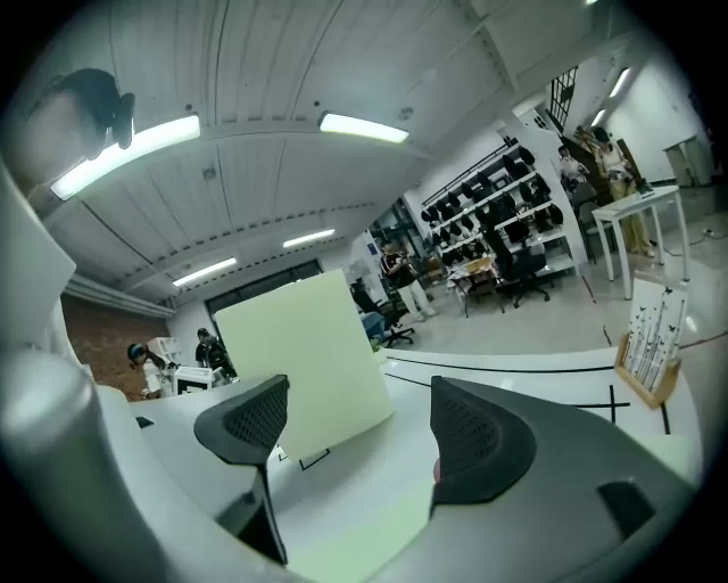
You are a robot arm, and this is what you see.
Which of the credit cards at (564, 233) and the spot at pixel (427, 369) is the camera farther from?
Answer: no credit cards visible
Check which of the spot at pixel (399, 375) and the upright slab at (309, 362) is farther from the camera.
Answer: spot at pixel (399, 375)
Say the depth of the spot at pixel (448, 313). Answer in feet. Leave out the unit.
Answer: 8.9
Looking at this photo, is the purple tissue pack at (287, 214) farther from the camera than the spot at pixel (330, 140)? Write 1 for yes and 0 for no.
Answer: purple tissue pack not visible
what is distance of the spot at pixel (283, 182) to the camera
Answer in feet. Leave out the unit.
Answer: 6.8
